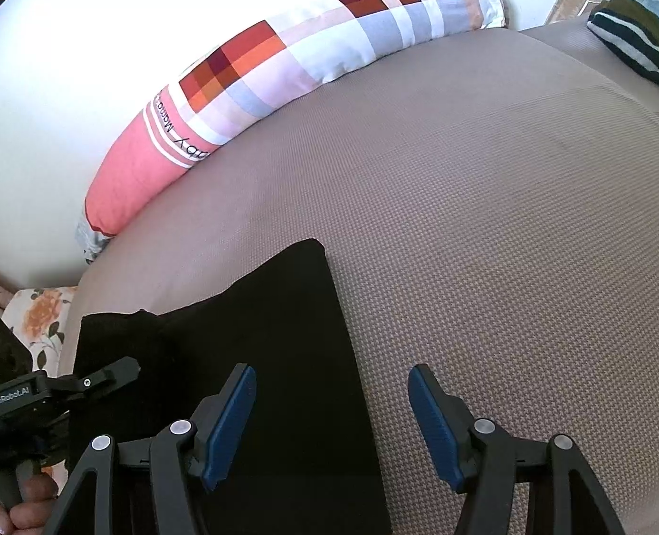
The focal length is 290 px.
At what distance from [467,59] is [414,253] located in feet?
1.059

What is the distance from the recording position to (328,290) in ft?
0.633

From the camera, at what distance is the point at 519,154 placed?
0.190m

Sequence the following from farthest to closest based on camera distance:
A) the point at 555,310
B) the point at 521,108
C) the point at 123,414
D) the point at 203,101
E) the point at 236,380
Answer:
the point at 203,101 → the point at 521,108 → the point at 123,414 → the point at 555,310 → the point at 236,380

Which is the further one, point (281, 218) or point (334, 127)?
point (334, 127)

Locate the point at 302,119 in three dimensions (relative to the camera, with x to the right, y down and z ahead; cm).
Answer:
(-3.7, -20.5, 37.0)

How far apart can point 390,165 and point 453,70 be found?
0.200 meters

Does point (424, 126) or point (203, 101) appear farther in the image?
point (203, 101)

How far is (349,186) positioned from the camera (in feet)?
0.833

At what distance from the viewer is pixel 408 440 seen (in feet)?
0.436

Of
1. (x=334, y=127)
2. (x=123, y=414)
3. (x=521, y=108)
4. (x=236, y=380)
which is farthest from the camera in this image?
(x=334, y=127)

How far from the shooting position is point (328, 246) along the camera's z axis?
0.230 meters

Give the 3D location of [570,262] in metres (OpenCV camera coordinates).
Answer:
(0.147, -0.007, 0.135)

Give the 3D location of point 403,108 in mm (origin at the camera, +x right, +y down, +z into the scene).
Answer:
(80, -177, 284)

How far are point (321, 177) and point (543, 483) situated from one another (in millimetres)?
283

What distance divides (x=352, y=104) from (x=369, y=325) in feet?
0.944

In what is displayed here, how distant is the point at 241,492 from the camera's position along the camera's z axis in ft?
0.458

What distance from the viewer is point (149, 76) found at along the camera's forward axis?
15.10 inches

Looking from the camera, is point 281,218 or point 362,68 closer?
point 281,218

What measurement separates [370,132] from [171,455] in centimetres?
30.9

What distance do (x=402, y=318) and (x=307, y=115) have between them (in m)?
0.322

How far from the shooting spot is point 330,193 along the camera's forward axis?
261mm

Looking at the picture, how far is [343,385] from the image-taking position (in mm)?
159
